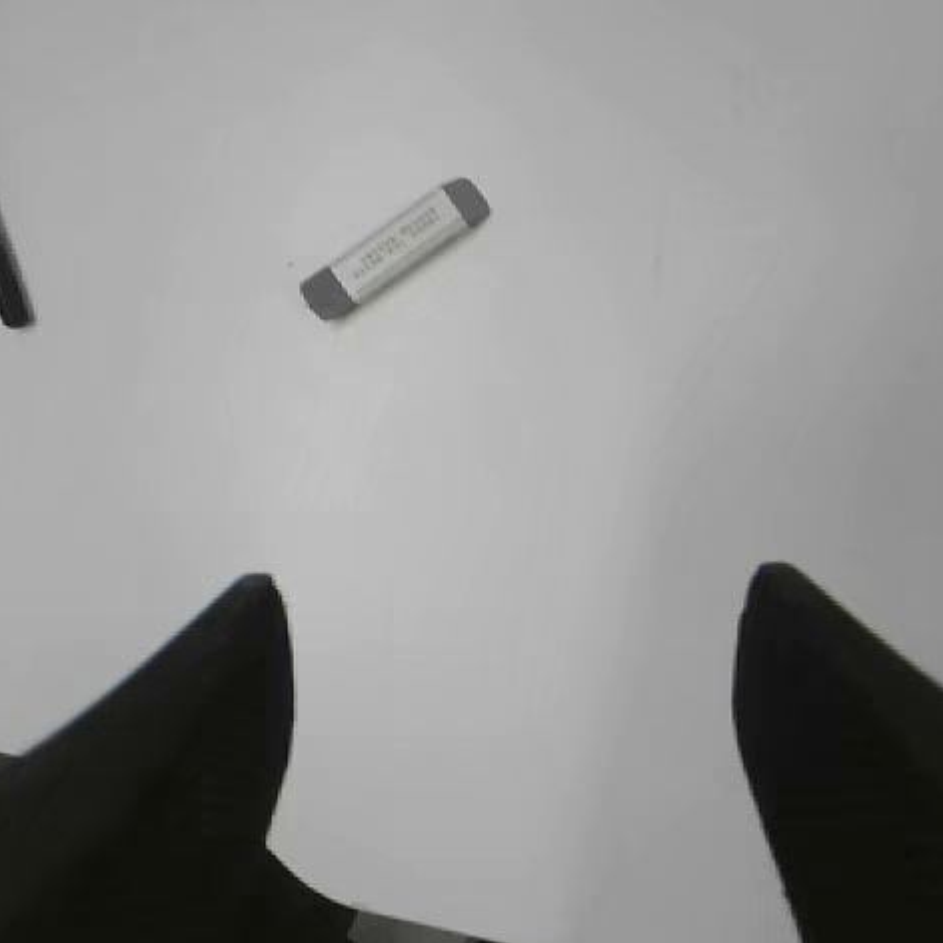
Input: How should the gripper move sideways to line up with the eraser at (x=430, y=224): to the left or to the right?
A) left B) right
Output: A
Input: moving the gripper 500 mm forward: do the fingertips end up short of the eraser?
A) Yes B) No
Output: B
